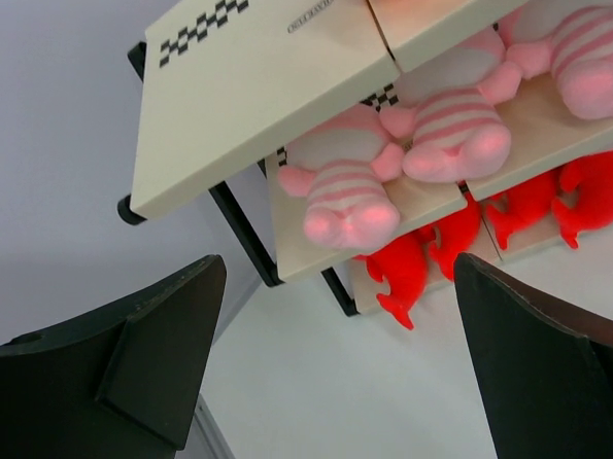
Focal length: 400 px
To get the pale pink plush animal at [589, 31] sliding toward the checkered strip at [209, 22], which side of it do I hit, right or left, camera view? right
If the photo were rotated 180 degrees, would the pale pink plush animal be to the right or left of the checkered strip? left
